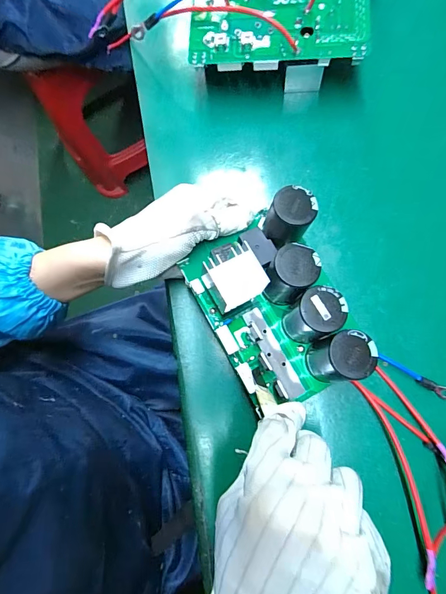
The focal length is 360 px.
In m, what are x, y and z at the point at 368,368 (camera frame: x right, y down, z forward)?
(0.097, 0.048, 0.242)

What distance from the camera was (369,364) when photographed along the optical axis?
0.796 feet

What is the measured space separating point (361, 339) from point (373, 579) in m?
0.13

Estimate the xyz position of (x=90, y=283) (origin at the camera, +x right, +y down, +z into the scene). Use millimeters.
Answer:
(-114, -11, 309)

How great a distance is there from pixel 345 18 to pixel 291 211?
19.8cm

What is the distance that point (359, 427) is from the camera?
308 millimetres

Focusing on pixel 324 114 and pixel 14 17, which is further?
pixel 14 17

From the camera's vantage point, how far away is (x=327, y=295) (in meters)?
0.25

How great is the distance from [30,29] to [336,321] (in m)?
0.71

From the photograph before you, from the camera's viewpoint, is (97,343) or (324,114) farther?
(97,343)

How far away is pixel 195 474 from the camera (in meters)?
0.31

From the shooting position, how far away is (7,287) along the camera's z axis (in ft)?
0.94

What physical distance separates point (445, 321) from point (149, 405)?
0.32 m

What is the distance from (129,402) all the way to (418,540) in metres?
0.30

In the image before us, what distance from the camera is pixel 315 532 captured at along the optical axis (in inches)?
6.65

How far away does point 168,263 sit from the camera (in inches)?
11.32

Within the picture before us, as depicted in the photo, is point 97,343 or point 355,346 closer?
point 355,346

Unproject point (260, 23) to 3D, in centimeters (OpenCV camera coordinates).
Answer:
(3.3, -24.5, 32.4)

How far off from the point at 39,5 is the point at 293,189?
24.03 inches

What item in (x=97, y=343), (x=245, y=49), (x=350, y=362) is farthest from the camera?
(x=97, y=343)

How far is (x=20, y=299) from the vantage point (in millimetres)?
294

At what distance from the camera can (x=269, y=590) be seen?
169 millimetres

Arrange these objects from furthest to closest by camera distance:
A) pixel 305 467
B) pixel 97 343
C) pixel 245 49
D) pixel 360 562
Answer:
1. pixel 97 343
2. pixel 245 49
3. pixel 305 467
4. pixel 360 562
